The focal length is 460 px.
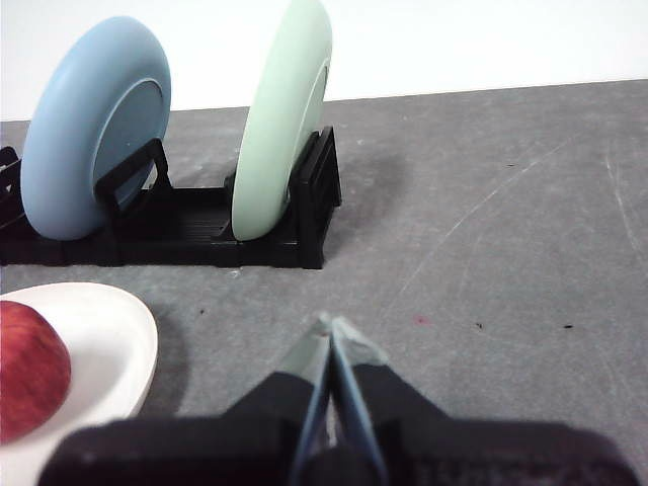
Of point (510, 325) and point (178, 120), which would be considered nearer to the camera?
point (510, 325)

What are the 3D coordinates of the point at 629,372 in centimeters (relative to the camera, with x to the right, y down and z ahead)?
(16.3, 7.2, 25.2)

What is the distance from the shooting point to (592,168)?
17.76 inches

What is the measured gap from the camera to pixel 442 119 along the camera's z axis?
2.026 feet

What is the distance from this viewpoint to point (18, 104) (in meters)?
0.854

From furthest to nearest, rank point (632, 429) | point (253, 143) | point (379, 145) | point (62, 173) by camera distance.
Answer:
point (379, 145) → point (62, 173) → point (253, 143) → point (632, 429)

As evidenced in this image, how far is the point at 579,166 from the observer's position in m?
0.459

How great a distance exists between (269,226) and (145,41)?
0.601ft

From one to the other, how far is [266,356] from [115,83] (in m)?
0.227

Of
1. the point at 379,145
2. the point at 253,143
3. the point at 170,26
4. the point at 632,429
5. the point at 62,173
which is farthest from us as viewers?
the point at 170,26

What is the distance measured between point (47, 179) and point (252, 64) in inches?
19.80

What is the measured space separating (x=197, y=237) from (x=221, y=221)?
3.2cm

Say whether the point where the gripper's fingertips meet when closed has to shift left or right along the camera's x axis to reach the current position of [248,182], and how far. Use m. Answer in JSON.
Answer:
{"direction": "left", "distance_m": 0.053}

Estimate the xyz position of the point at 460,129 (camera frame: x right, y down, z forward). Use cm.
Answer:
(16.3, -14.4, 58.2)

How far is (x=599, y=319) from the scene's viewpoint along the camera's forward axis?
0.286 m

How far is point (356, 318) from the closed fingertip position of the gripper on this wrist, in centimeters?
18.2

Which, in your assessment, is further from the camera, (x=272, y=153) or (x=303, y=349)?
(x=272, y=153)

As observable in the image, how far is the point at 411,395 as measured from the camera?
0.288 ft

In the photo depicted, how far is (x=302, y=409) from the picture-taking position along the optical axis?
0.269 feet

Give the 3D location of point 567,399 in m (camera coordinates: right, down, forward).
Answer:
(0.124, 0.083, 0.243)

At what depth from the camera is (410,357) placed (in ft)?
0.913

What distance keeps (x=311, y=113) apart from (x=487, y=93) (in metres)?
0.448

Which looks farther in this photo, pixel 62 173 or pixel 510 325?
pixel 62 173

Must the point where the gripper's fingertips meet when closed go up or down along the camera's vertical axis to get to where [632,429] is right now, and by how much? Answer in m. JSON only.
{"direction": "down", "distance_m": 0.067}

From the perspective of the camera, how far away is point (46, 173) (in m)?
0.316

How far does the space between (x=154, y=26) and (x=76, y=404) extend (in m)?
0.657

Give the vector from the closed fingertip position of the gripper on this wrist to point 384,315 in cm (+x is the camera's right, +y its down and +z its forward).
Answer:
(3.6, 2.5, 17.9)
